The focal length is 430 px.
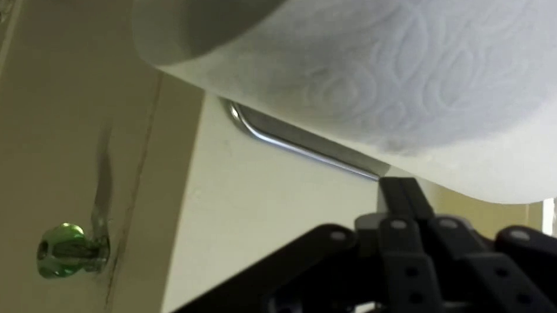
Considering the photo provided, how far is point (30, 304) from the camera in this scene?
0.306 metres

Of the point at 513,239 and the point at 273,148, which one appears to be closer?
the point at 513,239

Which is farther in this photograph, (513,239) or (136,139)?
(136,139)

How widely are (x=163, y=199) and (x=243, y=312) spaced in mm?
145

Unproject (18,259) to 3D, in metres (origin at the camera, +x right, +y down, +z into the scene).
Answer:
(-0.194, 0.078, 0.344)

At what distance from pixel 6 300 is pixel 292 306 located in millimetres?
321

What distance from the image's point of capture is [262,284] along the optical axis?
0.327 feet

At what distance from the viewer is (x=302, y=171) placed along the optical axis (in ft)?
0.891

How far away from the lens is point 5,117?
464 millimetres

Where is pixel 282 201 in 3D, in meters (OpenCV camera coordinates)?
(0.002, 0.027, 0.259)

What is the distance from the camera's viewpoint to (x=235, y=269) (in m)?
0.235

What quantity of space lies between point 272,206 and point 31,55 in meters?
0.343

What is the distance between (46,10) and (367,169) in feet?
1.225

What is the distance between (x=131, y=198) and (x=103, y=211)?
0.029m

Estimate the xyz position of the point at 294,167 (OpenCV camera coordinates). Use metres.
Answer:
(0.010, 0.007, 0.266)

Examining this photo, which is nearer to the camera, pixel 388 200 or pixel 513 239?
pixel 513 239

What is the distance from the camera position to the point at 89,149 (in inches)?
11.93

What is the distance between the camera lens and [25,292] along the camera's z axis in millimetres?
316

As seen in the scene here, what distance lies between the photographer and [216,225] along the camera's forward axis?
0.743ft

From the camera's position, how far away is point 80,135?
1.054ft

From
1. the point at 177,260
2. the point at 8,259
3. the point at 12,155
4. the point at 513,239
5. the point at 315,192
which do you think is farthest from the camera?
the point at 12,155

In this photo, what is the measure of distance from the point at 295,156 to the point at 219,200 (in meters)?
0.061

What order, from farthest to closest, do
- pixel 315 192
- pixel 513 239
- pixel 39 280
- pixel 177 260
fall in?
pixel 39 280, pixel 315 192, pixel 177 260, pixel 513 239
